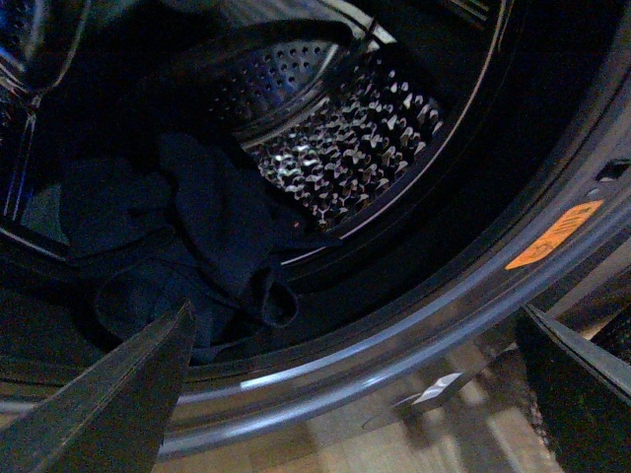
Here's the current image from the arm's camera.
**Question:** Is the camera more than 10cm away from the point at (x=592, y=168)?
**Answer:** Yep.

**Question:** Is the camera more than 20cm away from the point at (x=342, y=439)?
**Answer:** Yep.

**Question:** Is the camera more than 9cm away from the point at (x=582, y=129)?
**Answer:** Yep.

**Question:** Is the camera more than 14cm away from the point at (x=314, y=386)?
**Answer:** Yep.

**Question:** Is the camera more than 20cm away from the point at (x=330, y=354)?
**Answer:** Yep.

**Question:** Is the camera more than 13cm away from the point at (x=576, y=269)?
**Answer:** Yep.

